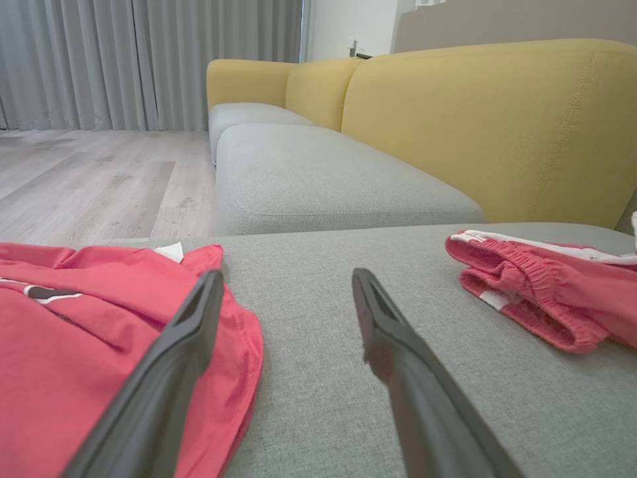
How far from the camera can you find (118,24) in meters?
2.754

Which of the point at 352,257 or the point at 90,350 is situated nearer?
the point at 90,350

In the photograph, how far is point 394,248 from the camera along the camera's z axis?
1.246 feet

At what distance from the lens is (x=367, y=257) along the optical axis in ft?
1.160

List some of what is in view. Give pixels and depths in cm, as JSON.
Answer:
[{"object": "backrest", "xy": [497, 127], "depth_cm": 78.1}]

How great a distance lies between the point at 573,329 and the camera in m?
0.236

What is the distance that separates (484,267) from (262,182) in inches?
18.78

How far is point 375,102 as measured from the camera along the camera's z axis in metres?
1.311

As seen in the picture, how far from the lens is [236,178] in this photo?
28.53 inches

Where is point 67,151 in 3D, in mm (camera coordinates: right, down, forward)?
(-1789, -630, 2153)

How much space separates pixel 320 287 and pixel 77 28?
3.704 metres

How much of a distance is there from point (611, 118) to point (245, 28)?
10.758ft

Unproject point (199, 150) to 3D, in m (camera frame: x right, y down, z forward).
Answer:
(-0.932, -0.697, 2.503)

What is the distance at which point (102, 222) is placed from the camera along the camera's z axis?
120.1cm

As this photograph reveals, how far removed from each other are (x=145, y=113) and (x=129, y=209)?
89.72 inches

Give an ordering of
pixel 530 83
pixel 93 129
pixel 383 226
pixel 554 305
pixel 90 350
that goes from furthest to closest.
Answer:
pixel 93 129 → pixel 530 83 → pixel 383 226 → pixel 554 305 → pixel 90 350

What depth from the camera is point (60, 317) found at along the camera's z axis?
0.158 meters

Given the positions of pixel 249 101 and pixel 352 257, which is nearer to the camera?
pixel 352 257
